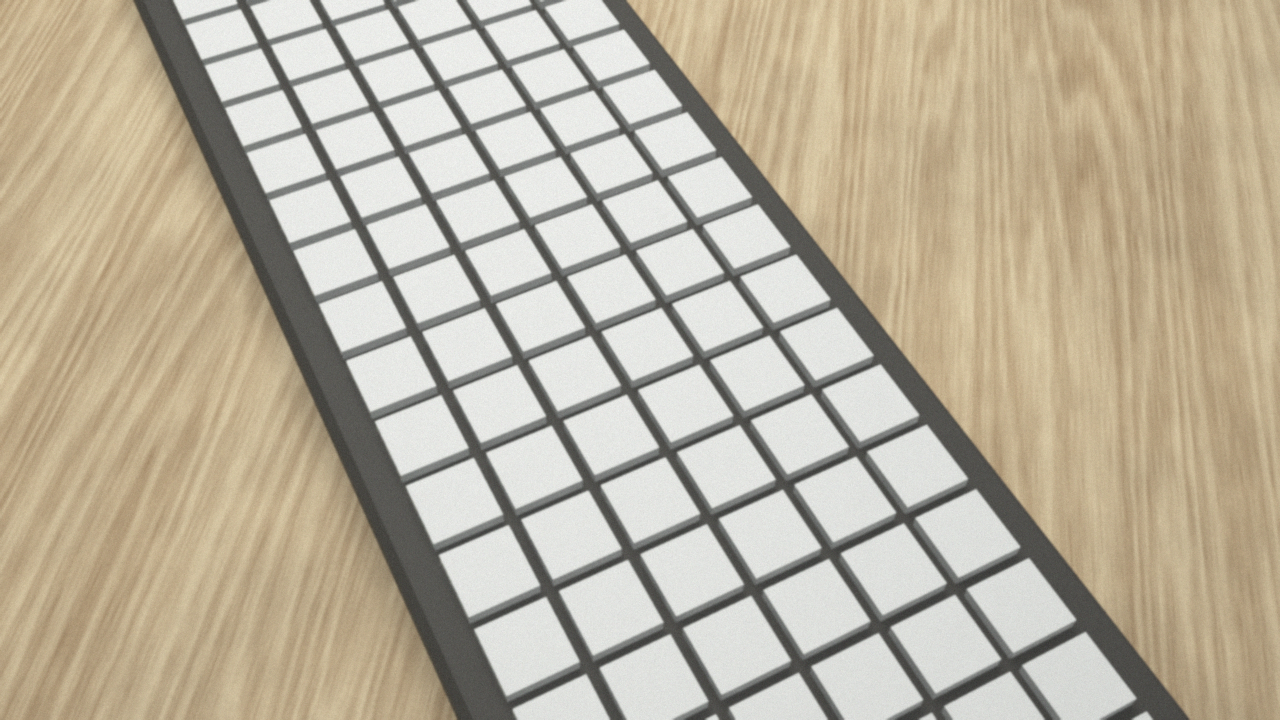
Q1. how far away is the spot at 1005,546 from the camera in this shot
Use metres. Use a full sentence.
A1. Relative to the camera, the spot at 1005,546 sits at a depth of 0.287 m.

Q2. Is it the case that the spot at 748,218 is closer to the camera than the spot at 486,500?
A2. no

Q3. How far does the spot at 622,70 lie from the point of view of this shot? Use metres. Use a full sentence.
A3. The distance between the lens and the spot at 622,70 is 0.375 m.

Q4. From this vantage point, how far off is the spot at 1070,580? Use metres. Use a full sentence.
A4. The picture puts the spot at 1070,580 at a depth of 0.285 m.

